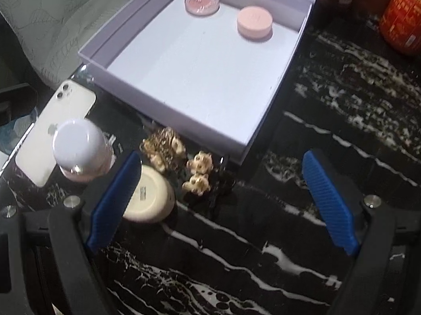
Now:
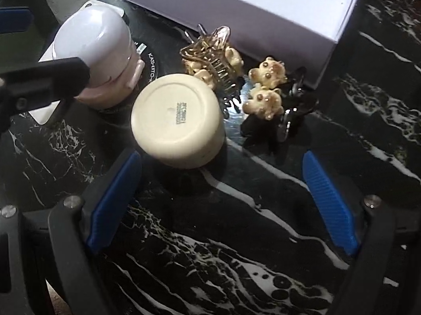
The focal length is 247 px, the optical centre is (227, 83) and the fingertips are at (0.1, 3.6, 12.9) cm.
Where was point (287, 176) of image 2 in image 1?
[220, 227]
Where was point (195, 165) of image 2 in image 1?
[155, 221]
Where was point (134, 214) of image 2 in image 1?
[117, 253]
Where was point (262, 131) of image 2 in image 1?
[199, 200]
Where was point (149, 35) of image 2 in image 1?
[117, 119]
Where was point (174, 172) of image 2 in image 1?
[142, 224]
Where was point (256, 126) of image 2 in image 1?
[194, 197]
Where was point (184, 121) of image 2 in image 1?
[145, 198]
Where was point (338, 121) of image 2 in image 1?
[258, 187]
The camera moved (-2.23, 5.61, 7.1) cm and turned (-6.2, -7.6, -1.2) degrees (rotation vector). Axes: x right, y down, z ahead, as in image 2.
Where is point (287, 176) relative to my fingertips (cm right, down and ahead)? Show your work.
Same point in image 1: (220, 227)
Lens distortion: too large to triangulate
Estimated depth ≈ 16.1 cm
Right of the camera ≈ 4.2 cm
Down from the camera ≈ 6.6 cm
From the fingertips = (right, down, depth) - fingertips = (4.2, 6.6, 16.1) - (0.1, 3.6, 12.9) = (4.1, 3.0, 3.2) cm
Between the fingers? no
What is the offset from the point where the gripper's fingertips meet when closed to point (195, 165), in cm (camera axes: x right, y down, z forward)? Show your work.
Same point in image 1: (155, 221)
Lens distortion: too large to triangulate
Estimated depth ≈ 14.8 cm
Right of the camera ≈ -2.0 cm
Down from the camera ≈ 5.1 cm
From the fingertips = (right, down, depth) - fingertips = (-2.0, 5.1, 14.8) - (0.1, 3.6, 12.9) = (-2.1, 1.5, 1.9) cm
Between the fingers? no
